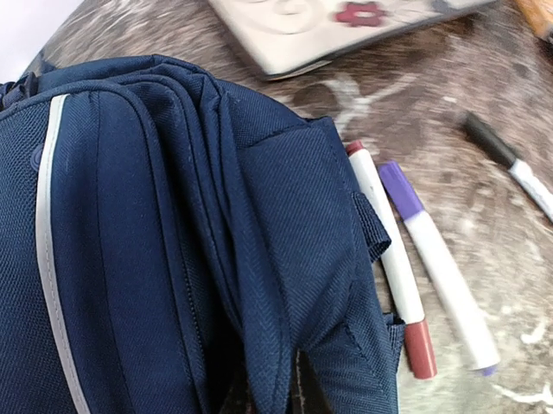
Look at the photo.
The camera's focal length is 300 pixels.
Q1. Tell me the distance between the camera and the surface at (441, 141). I need it in inches.
A1. 5.7

Q2. the red marker @ (389, 275) or the student bag @ (130, 259) nearer to camera
A2. student bag

Q3. Tell me if the surface at (393, 278) is nearer to the camera than 8 inches. Return a boolean.
A3. true

Q4. Please tell me the depth of the surface at (155, 179) as seen from the camera. I need it in inches.
A4. 3.9

